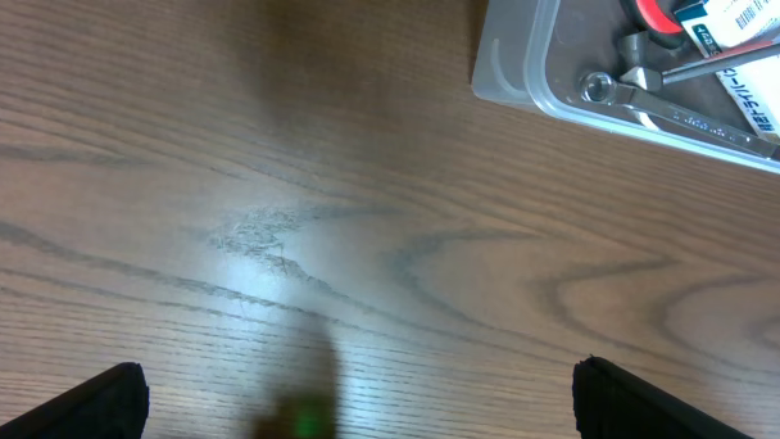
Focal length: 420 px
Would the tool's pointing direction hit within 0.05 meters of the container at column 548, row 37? no
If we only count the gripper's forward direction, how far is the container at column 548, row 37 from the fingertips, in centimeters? 10.0
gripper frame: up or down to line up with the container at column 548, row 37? up
